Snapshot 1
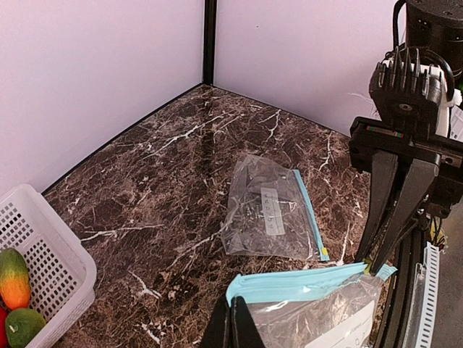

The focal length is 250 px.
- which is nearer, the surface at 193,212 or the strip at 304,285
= strip at 304,285
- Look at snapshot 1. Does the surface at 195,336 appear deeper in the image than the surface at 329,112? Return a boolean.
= False
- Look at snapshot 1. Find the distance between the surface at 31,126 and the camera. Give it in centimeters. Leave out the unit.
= 40
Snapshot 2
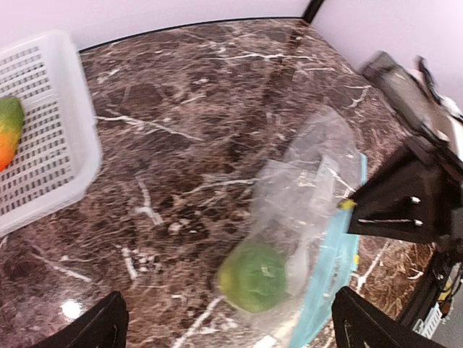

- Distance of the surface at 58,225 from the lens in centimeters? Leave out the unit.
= 25
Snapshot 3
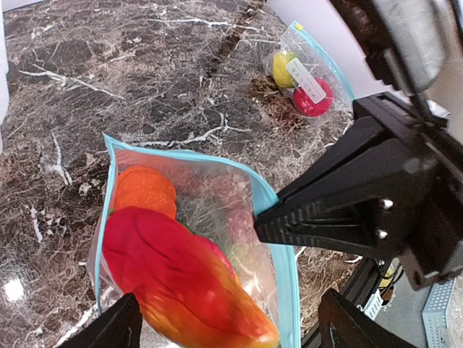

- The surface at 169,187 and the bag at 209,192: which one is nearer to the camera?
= surface at 169,187
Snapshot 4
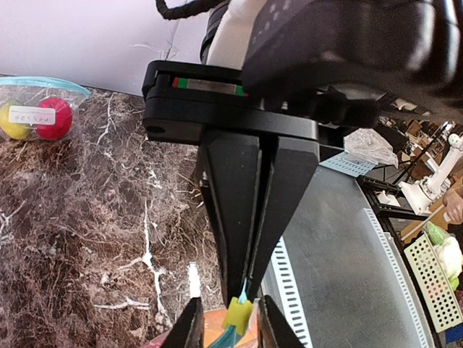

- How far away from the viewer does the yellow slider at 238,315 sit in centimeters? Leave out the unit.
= 9
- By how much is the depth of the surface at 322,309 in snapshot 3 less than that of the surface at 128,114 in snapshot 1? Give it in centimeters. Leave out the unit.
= 56
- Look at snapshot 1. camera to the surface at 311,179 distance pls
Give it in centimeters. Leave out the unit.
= 54
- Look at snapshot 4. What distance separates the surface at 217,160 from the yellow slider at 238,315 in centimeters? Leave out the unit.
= 6
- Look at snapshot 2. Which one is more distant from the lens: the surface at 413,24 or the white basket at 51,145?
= surface at 413,24
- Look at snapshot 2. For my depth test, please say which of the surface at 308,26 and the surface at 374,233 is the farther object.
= surface at 308,26
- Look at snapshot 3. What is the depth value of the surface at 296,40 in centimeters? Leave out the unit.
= 38
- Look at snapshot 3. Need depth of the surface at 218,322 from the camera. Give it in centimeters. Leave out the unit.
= 10
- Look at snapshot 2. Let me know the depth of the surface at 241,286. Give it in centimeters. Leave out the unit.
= 22
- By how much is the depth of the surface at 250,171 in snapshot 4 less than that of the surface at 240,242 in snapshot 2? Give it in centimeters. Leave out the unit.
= 21
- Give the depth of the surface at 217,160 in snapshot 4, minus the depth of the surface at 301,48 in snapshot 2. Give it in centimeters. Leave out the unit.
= -45
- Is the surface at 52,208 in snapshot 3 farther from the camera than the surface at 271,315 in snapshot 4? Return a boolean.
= True
